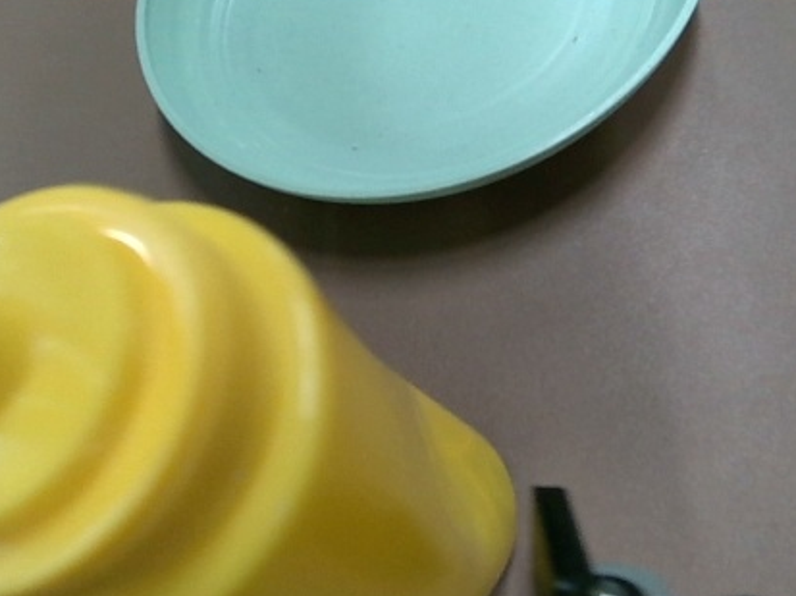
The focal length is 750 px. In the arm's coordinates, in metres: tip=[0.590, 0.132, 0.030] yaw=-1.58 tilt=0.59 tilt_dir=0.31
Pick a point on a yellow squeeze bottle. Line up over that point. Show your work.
Yellow squeeze bottle: pixel (124, 442)
Where the gripper would land: (406, 523)
Gap right in the picture ≈ 0.007 m, after correcting for the viewing angle (in raw pixels, the point is left of the landing spot)
Gap up in the picture ≈ -0.004 m
Picture right, in the arm's axes = (cos(yaw), sin(yaw)) = (cos(-1.58), sin(-1.58)) = (-0.009, -1.000)
Picture up, in the arm's axes = (-sin(yaw), cos(yaw)) = (1.000, -0.009)
Move = gap right × picture right + gap up × picture up = 0.007 × (-0.009, -1.000) + (-0.004) × (1.000, -0.009) = (-0.004, -0.007) m
New position = tip + move = (0.590, 0.132) + (-0.004, -0.007) = (0.586, 0.125) m
Distance to move = √((-0.004)² + (-0.007)²) = 0.008 m
Lined up already (within 0.02 m)? 0.008 < 0.02, so yes
